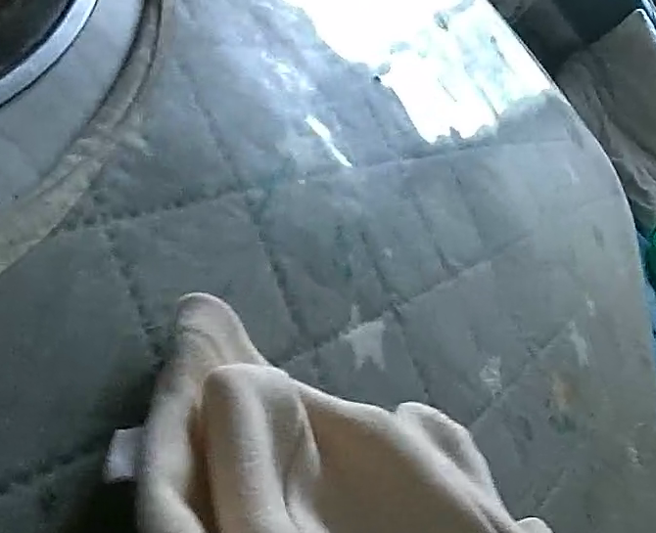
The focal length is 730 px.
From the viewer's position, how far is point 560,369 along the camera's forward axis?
1.245ft

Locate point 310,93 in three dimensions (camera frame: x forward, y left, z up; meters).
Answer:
(0.279, 0.006, 0.069)

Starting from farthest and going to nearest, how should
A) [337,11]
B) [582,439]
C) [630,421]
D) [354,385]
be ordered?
[630,421], [582,439], [337,11], [354,385]

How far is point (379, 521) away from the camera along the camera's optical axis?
182 millimetres

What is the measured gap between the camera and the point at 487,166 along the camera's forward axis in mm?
398

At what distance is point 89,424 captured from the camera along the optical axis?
0.153 metres

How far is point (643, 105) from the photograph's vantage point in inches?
79.19

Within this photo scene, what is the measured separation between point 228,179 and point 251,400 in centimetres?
9.1

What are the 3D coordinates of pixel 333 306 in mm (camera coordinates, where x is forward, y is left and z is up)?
(240, -2, -13)

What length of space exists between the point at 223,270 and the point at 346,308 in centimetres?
5.4

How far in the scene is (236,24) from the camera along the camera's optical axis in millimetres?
263

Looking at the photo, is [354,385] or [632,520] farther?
[632,520]

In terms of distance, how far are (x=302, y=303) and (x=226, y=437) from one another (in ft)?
0.290

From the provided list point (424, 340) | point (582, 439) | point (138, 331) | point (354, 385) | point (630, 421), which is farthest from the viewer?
point (630, 421)

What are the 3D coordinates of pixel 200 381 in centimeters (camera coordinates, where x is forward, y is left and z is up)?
(15.8, 2.8, -2.5)

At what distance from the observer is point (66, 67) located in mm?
192

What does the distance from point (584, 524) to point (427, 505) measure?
20.0 cm

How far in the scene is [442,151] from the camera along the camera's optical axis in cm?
35.6

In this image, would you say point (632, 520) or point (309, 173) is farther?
point (632, 520)

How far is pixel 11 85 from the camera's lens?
0.571 feet

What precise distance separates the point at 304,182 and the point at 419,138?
0.107 metres

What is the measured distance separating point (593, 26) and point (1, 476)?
2144 mm
